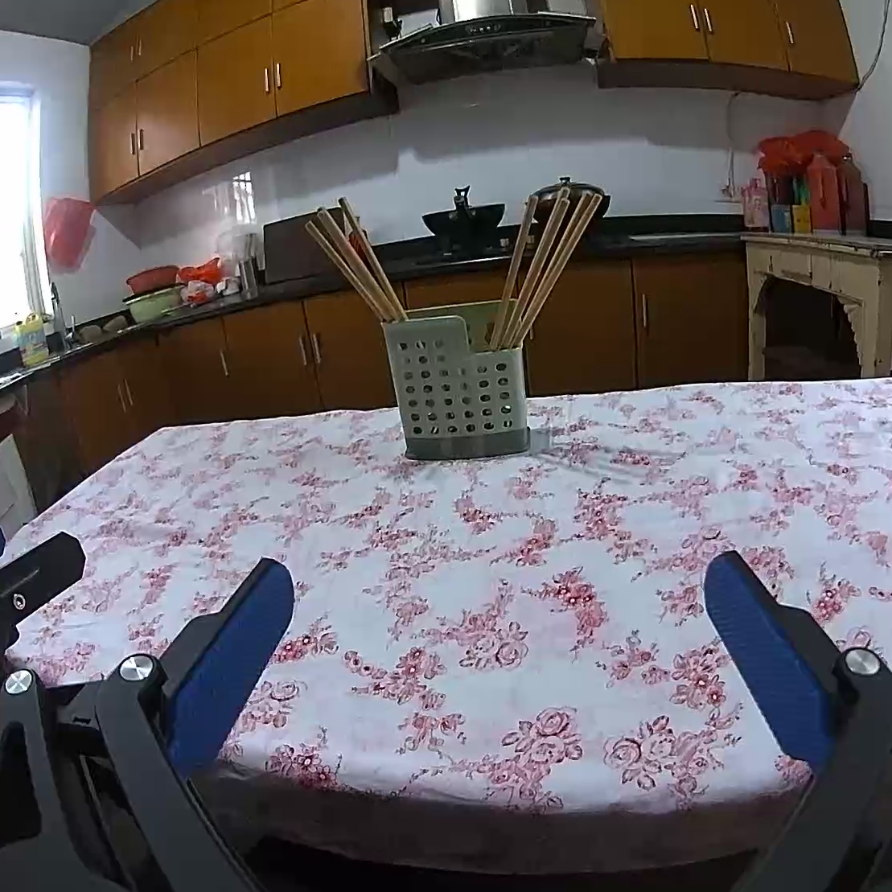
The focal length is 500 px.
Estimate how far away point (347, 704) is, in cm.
22.3
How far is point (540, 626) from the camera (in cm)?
27.0
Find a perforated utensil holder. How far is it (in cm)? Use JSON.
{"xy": [462, 397], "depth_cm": 47.5}
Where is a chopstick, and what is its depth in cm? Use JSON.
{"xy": [387, 285], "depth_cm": 44.3}
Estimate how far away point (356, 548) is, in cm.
36.2
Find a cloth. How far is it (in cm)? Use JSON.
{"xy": [499, 680], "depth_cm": 23.6}
